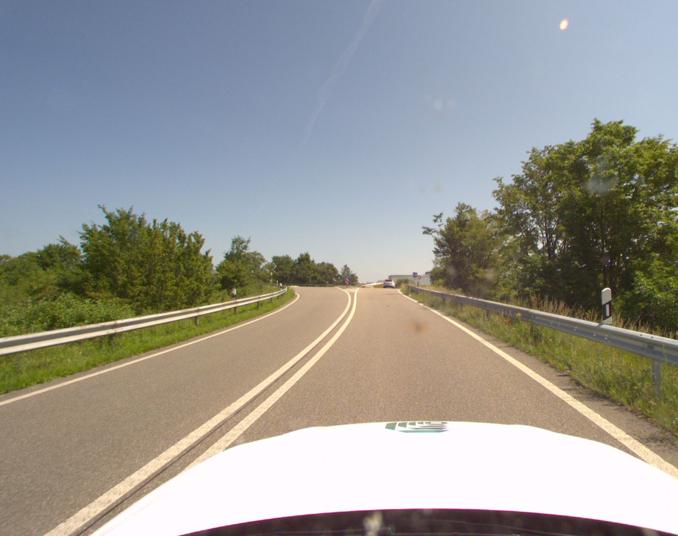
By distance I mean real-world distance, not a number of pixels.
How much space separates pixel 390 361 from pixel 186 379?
136 inches

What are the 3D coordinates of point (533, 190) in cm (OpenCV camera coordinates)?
(1060, -421, 1926)

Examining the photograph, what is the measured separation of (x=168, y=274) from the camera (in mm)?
20895

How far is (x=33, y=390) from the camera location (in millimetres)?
7084

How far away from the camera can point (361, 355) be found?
7838mm

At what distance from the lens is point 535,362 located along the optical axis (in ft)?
20.1

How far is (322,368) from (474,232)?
27.1 meters

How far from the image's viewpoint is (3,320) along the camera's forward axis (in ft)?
41.1

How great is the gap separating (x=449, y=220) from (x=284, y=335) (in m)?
28.4

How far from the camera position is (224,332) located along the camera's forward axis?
1322 cm

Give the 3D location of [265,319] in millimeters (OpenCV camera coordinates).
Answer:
(-2928, 2147, 16956)

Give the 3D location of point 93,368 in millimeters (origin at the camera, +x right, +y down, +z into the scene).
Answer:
(-4600, 1939, 8384)

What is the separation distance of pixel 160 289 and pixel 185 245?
2687 millimetres

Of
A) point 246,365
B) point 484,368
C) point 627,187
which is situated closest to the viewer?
point 484,368

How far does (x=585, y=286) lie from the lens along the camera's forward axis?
14247 millimetres

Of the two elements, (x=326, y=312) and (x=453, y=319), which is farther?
(x=326, y=312)

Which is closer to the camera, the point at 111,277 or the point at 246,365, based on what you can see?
the point at 246,365

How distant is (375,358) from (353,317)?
8.36m

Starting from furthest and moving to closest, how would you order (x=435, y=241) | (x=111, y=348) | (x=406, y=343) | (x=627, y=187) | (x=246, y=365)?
(x=435, y=241) > (x=627, y=187) > (x=111, y=348) > (x=406, y=343) > (x=246, y=365)

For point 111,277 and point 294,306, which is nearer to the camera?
point 111,277

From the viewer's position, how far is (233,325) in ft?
49.2

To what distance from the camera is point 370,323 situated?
13472 mm

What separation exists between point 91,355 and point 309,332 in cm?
504
